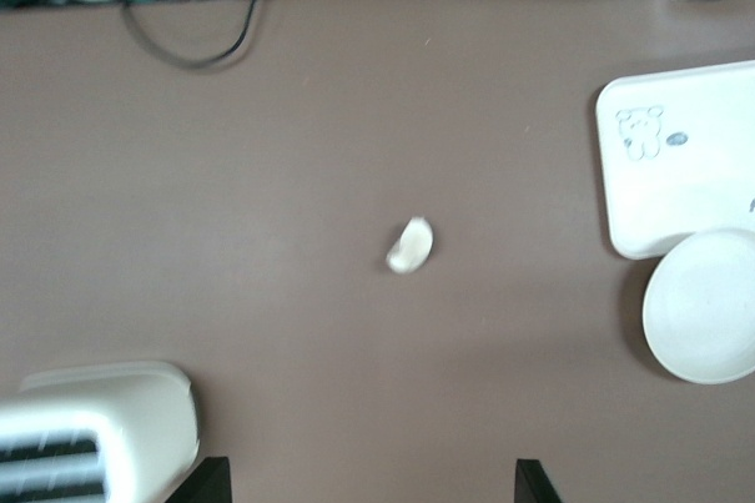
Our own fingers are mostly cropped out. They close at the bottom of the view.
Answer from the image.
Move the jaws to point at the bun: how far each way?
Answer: 1.7 centimetres right, 9.5 centimetres up
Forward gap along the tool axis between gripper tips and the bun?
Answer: 42.5 centimetres
